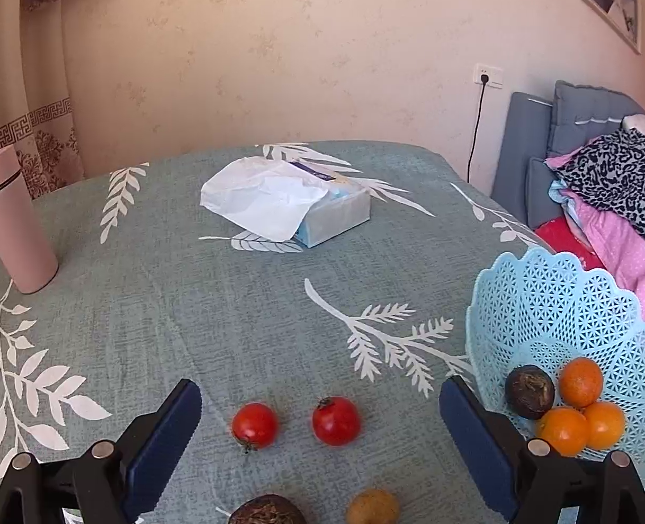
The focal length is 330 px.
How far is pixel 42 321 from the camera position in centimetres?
22.4

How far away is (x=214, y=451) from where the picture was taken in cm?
16.6

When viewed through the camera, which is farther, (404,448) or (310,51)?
(310,51)

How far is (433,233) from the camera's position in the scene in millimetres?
354

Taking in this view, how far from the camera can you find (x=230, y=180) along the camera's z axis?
31.2 cm

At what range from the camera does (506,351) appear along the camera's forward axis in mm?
224

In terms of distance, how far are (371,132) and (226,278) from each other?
1011mm

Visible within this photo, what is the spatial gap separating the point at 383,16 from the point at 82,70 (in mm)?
979

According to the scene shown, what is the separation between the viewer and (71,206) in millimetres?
369

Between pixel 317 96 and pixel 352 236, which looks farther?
pixel 317 96

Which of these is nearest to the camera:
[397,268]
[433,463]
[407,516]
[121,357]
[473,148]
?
[407,516]

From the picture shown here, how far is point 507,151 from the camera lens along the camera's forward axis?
1.294 meters

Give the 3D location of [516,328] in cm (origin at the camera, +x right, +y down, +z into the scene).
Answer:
(16.3, 5.2, 23.5)

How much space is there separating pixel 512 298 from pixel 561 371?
0.078m

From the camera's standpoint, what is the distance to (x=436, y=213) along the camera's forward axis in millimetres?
396

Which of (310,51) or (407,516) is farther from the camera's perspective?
(310,51)

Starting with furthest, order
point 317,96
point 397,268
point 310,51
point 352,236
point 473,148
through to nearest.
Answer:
1. point 473,148
2. point 317,96
3. point 310,51
4. point 352,236
5. point 397,268

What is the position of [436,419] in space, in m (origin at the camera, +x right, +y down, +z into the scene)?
(0.076, 0.102, 0.187)

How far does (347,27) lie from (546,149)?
105.3 cm

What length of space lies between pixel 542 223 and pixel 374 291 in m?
1.360

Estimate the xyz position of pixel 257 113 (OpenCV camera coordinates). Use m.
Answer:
(-0.207, -0.482, 0.960)

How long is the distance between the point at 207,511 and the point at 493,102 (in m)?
1.583

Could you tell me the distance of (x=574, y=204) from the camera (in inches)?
41.44
